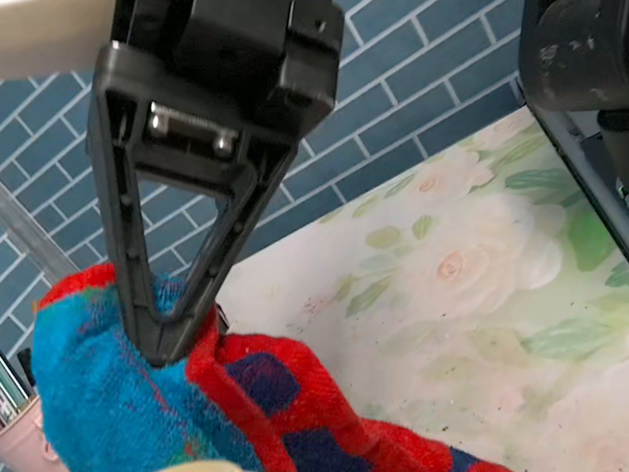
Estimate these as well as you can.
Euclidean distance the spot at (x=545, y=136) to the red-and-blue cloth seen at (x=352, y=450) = 409 mm
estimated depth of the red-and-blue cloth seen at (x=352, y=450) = 166 mm
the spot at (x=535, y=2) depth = 315 mm
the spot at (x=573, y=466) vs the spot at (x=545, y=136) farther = the spot at (x=545, y=136)
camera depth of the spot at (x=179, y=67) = 147 mm
